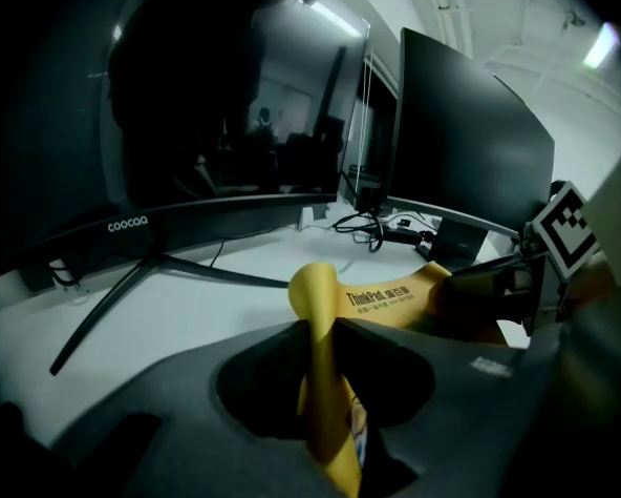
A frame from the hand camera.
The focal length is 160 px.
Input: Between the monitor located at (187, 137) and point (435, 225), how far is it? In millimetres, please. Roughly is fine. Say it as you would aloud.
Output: nine hundred forty-five millimetres
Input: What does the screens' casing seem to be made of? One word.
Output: Plastic
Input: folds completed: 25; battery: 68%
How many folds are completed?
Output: 25 folds
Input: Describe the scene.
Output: Dark screens stand on a white surface in a bright room with ceiling lights, with cables behind them. In front, the gripper's dark jaws are at a yellow item with printed text. A black-and-white square marker is visible on the right.
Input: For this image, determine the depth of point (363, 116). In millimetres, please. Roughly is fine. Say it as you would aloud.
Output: one thousand one hundred twenty millimetres
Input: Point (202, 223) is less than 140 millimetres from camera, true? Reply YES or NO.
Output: NO
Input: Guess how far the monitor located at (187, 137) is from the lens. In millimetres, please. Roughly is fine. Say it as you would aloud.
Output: one hundred four millimetres
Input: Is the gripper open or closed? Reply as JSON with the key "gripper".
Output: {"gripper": "closed"}
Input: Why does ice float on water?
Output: Ice is less dense than liquid water, so it floats.
